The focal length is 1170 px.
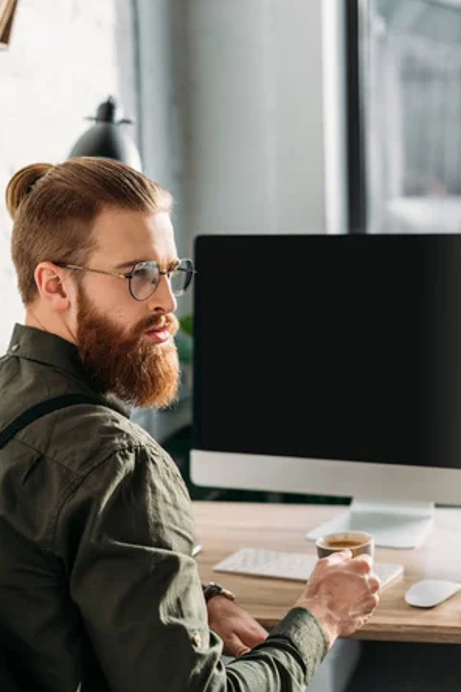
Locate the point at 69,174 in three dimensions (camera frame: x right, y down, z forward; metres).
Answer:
(-0.17, -0.18, 1.21)

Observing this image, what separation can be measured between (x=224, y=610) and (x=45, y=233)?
573 mm

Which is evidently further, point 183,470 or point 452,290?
point 183,470

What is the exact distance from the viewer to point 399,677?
270 cm

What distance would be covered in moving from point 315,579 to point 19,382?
1.38ft

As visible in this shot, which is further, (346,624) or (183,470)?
(183,470)

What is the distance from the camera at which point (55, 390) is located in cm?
117

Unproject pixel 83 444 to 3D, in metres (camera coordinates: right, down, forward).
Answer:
(-0.14, 0.09, 1.09)

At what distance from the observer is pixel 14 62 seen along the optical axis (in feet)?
6.82

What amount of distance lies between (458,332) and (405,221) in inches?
50.9

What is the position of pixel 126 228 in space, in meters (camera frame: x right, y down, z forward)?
(-0.11, -0.12, 1.21)

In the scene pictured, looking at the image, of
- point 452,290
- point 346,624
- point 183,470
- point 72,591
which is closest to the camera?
point 72,591

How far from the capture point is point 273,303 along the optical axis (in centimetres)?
185

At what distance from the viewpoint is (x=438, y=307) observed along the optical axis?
1745mm

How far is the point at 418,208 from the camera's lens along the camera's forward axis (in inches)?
117

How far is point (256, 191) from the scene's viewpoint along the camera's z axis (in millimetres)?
2886

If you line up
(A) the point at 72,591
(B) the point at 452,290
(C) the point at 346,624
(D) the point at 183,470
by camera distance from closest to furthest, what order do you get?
(A) the point at 72,591 < (C) the point at 346,624 < (B) the point at 452,290 < (D) the point at 183,470

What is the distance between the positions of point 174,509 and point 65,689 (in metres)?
0.20

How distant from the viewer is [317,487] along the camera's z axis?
184 centimetres

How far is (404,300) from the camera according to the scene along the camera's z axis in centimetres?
177

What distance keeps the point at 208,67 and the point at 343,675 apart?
1479mm

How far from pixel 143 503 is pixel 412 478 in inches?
30.8
